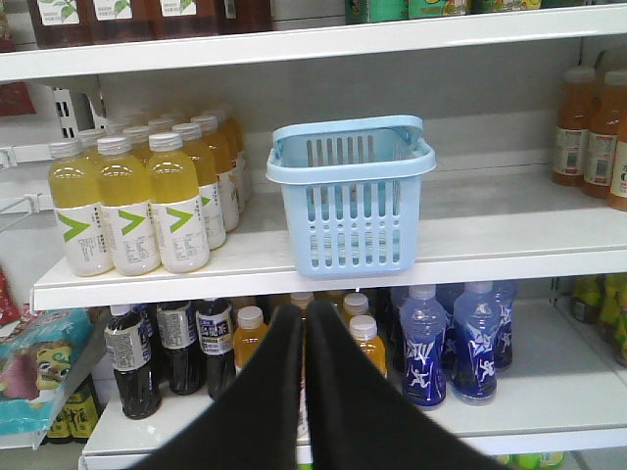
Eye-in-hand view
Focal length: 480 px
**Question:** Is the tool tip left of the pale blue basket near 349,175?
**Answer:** Yes.

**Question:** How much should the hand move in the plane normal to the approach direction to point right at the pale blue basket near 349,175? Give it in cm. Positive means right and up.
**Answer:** 6.0, -8.5

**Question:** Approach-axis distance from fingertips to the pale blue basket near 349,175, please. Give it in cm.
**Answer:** 41.4

